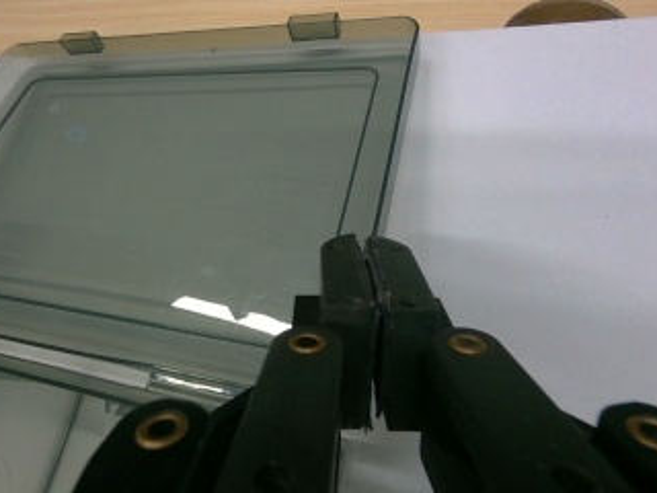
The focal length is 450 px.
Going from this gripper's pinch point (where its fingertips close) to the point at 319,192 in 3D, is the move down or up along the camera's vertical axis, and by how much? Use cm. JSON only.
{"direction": "up", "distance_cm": 2.5}

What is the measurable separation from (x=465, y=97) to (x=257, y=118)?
7.8 cm

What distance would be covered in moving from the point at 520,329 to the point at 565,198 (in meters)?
0.04

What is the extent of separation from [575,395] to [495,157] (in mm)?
75

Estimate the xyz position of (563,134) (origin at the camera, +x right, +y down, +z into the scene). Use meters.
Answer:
(0.075, -0.036, 0.142)

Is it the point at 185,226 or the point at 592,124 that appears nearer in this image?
the point at 592,124

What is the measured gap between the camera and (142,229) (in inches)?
6.52

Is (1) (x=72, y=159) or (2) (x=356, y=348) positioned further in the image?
(1) (x=72, y=159)

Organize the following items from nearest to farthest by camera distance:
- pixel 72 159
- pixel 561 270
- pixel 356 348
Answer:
pixel 356 348, pixel 561 270, pixel 72 159

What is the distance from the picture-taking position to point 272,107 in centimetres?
17.6

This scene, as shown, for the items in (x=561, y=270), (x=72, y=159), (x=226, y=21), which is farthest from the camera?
(x=226, y=21)

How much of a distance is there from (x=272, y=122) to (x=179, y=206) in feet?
0.16

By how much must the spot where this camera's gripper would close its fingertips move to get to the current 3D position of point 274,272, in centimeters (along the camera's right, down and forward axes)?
(-2.4, 0.2, 2.4)

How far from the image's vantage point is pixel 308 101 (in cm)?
17.1

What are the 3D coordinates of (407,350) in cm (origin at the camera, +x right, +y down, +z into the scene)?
(1.3, 1.7, 7.4)

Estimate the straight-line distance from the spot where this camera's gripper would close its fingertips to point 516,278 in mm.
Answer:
50

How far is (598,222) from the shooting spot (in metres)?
0.13

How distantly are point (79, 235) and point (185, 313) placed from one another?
65mm

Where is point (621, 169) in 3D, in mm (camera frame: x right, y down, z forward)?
(87, -23, 134)

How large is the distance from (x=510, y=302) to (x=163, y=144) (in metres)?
0.14

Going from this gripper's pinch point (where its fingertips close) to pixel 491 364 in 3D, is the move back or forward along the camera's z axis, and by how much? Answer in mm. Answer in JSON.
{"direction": "back", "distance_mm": 48}

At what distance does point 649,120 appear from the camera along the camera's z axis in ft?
0.45

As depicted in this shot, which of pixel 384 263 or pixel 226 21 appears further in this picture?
pixel 226 21

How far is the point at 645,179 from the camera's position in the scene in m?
0.13

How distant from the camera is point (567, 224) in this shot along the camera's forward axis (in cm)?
13.2

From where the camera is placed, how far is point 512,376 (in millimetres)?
62

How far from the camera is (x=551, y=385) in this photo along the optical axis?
0.388 feet
